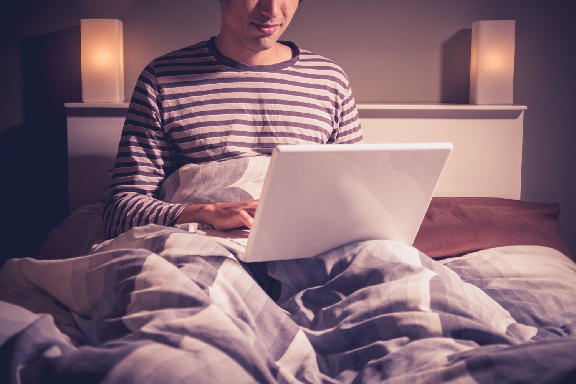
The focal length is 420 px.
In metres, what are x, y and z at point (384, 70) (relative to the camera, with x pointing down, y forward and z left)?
(-0.57, 1.98, -0.45)

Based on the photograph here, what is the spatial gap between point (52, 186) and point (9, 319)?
65.1 inches

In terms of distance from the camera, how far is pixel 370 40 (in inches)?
76.8

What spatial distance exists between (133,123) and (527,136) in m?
1.83

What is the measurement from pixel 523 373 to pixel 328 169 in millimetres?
323

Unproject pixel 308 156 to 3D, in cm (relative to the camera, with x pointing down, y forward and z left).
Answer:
(-5, 56, -3)

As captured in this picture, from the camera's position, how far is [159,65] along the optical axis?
1143 mm

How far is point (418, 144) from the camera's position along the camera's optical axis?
2.09 feet

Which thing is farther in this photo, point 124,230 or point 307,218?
point 124,230

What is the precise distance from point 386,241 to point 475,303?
16 cm

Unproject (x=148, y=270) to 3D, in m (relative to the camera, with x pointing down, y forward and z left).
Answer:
(0.11, 0.57, 0.19)

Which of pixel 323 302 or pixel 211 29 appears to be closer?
pixel 323 302

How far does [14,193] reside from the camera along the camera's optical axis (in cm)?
197

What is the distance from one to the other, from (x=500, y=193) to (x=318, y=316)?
1.59 meters

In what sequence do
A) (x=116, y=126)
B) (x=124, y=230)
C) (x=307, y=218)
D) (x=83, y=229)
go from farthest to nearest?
(x=116, y=126) → (x=83, y=229) → (x=124, y=230) → (x=307, y=218)

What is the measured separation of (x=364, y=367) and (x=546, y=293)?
47 centimetres

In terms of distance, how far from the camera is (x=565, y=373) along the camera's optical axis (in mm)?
411

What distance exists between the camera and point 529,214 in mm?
1204

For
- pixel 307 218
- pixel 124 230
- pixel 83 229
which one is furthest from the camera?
pixel 83 229

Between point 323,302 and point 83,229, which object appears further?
point 83,229

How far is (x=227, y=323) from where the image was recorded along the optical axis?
50 centimetres

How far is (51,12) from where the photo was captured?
183cm

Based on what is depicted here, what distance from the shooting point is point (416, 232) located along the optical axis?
76 cm
